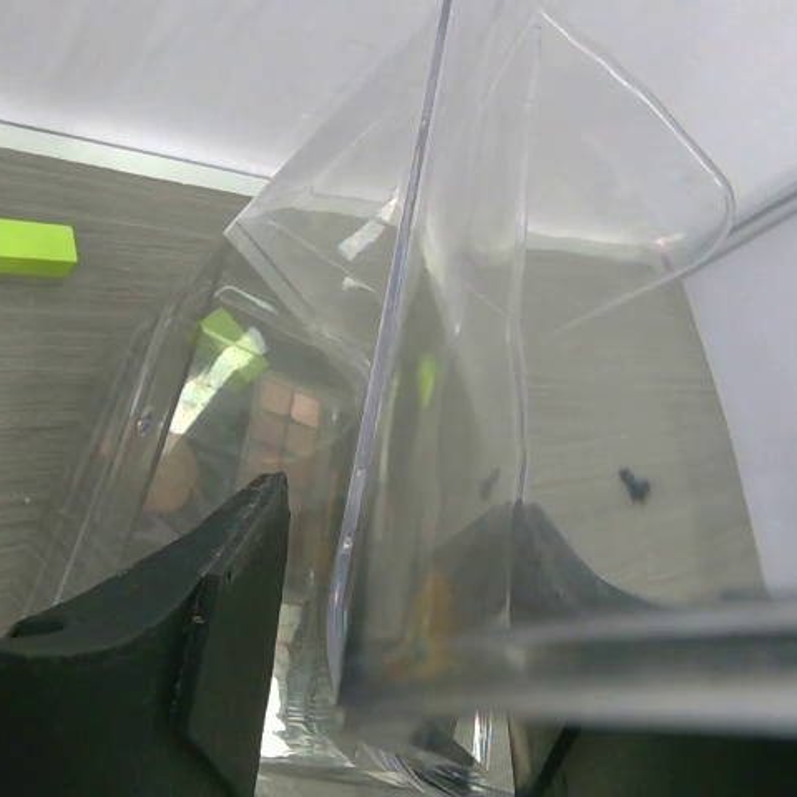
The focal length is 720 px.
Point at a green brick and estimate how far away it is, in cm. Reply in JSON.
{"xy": [20, 248], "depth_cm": 41.2}
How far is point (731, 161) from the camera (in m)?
0.775
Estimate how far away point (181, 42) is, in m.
0.444
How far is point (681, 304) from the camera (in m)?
0.986
